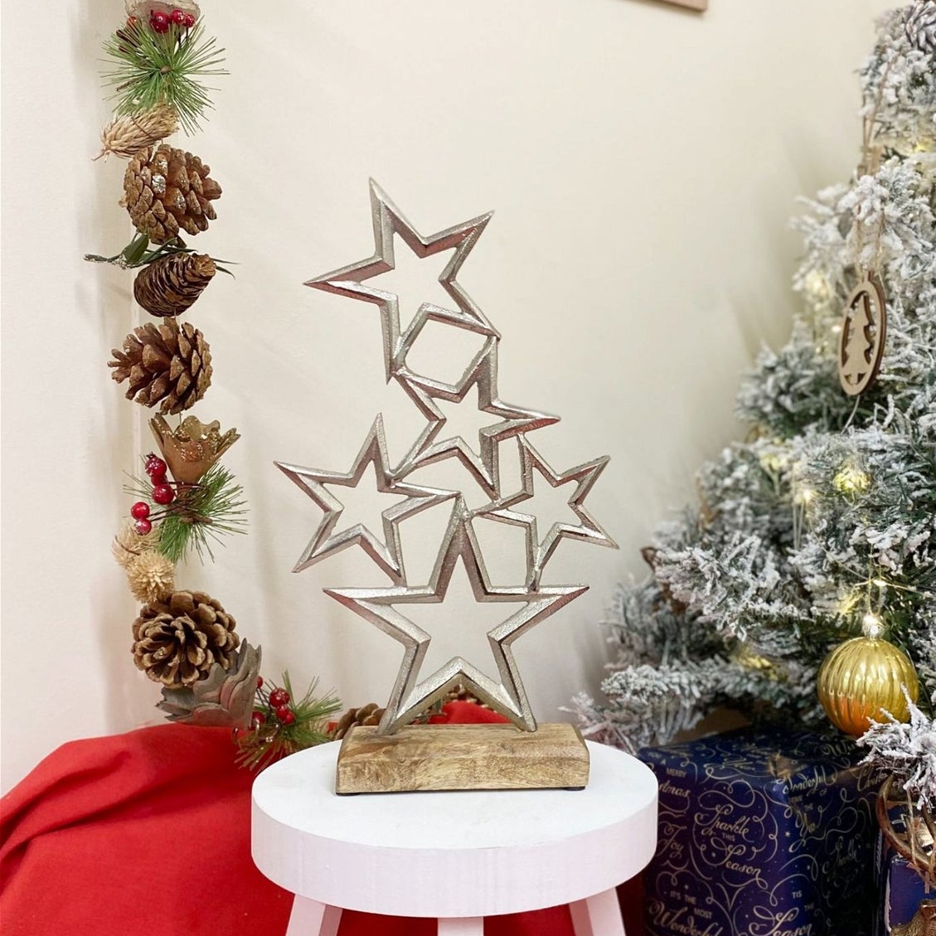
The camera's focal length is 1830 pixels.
Input: At what distance from the camera does the large five-pointed star at (458, 666) appear (cm)? Answer in JSON.
Output: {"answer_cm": 110.0}
Input: At what distance from the camera does the gold reindeer head ornament at (932, 913) appear (cm)? Answer in JSON.
Output: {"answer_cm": 107.6}
Input: At what distance from the camera does the silver metal star sculpture at (424, 497) appear (cm)? Answer in JSON.
Output: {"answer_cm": 110.3}
Input: At what distance from the camera does the surface at (21, 757) appear (cm)? Answer in JSON.
Output: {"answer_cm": 113.4}
Input: At what distance from the camera does the surface at (205, 836) appear (cm)? Answer in JSON.
Output: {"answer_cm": 114.5}
Input: At what distance from the camera does the surface at (101, 765) appear (cm)? Answer in JSON.
Output: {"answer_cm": 111.8}
Input: please estimate depth for the surface at (835, 119)
Report lengths in cm. Answer in JSON.
Output: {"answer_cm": 153.6}
